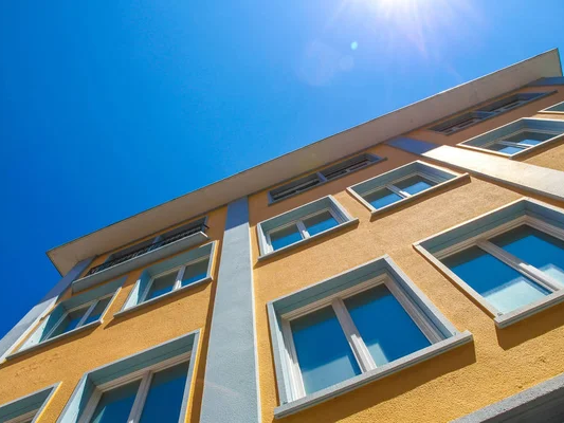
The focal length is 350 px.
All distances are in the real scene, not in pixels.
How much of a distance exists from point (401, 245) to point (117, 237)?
10441 mm

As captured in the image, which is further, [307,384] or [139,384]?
[139,384]

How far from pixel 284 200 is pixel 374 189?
2588mm

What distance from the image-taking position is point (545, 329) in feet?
10.8

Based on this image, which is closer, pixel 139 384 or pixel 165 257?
pixel 139 384

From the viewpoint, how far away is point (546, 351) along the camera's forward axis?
3.11 metres

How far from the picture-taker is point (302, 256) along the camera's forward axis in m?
6.59

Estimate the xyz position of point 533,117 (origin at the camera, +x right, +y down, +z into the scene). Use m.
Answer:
(6.54, -2.43, 8.96)

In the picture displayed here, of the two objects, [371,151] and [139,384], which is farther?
[371,151]

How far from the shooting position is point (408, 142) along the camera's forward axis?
11190 mm

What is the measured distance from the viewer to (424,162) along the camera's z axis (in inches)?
350

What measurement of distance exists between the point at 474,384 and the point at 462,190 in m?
4.12

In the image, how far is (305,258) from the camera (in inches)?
255

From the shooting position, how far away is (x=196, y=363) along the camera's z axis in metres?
5.01

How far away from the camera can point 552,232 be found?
471 centimetres

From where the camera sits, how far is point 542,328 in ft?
10.9

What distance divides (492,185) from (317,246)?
3.26m

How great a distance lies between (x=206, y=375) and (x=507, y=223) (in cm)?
485

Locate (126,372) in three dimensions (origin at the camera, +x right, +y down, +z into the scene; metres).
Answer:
(-2.45, 2.54, 5.68)

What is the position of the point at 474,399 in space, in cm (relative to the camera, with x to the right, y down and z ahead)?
(167, 163, 301)

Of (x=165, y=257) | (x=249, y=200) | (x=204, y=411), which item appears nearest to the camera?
(x=204, y=411)

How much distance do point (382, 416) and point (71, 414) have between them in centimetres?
436

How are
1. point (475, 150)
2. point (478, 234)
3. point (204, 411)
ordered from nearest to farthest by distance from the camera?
point (204, 411) → point (478, 234) → point (475, 150)
